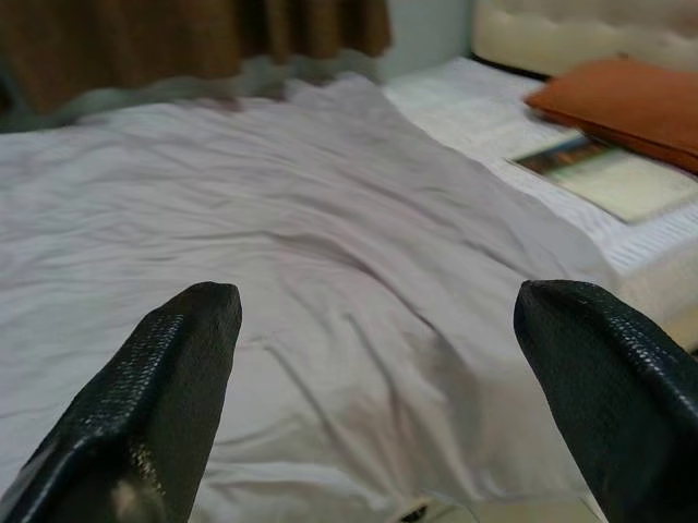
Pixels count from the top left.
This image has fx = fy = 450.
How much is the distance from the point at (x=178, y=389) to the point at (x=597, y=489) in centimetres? 7 centimeters.
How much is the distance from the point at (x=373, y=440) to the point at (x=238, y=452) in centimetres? 14 centimeters.
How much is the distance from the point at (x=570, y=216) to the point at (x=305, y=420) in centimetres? 55 centimeters.
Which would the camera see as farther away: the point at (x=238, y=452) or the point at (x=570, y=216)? The point at (x=570, y=216).
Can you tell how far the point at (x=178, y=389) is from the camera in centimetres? 7 centimeters.
